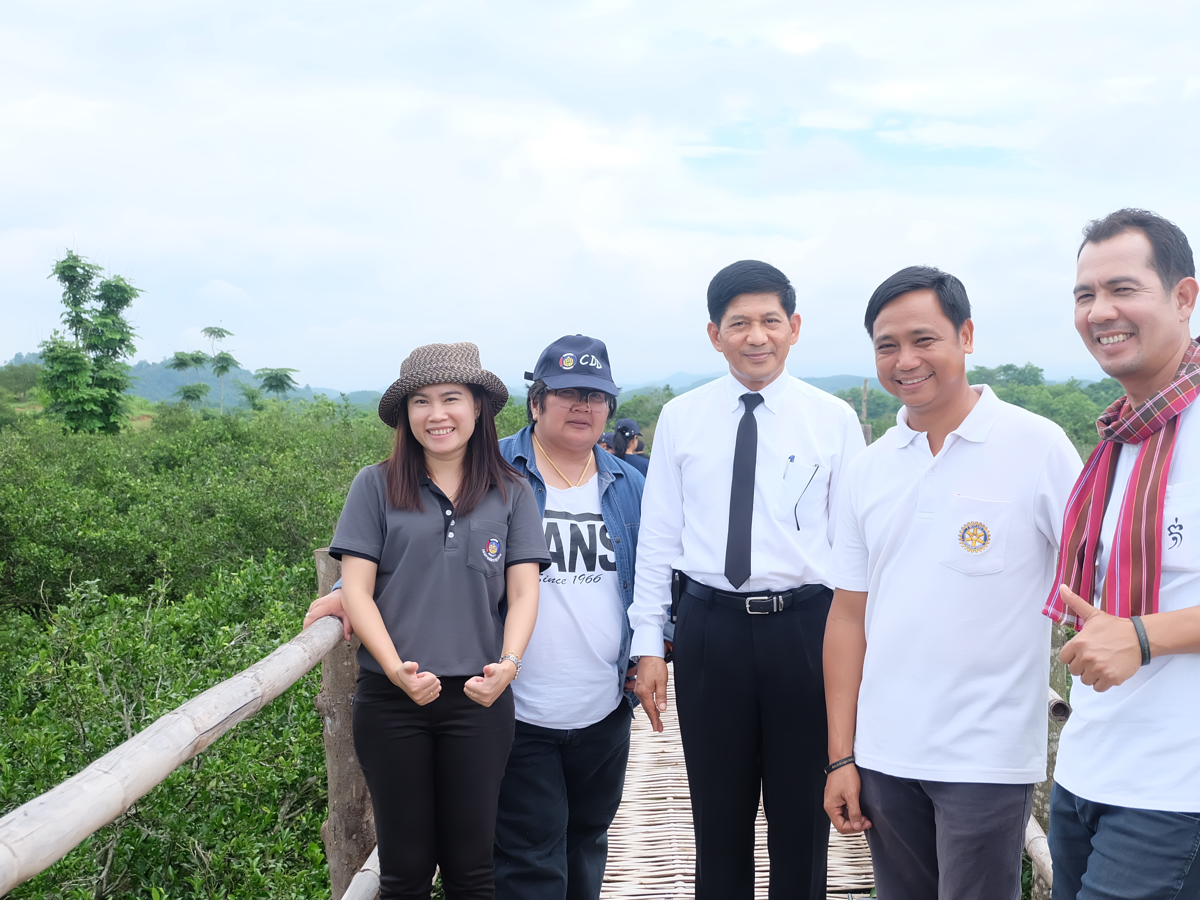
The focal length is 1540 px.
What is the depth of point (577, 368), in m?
3.20
